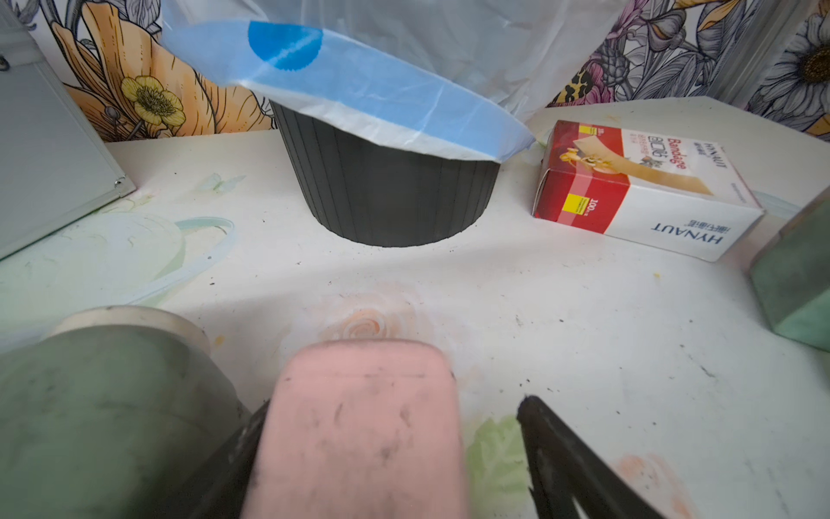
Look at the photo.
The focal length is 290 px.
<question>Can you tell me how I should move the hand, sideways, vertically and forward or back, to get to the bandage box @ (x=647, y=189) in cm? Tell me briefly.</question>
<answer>I'd say 17.2 cm right, 3.1 cm up and 14.1 cm forward.</answer>
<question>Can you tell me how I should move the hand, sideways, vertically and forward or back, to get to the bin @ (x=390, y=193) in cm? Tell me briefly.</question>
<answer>I'd say 1.1 cm left, 3.2 cm up and 12.8 cm forward.</answer>
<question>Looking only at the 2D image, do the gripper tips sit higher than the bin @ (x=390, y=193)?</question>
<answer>No.</answer>
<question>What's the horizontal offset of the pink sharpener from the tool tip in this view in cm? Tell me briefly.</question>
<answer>For the pink sharpener: 1.1 cm left.</answer>
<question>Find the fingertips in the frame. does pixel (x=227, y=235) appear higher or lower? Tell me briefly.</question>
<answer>In the frame, pixel (x=227, y=235) appears higher than the fingertips.</answer>
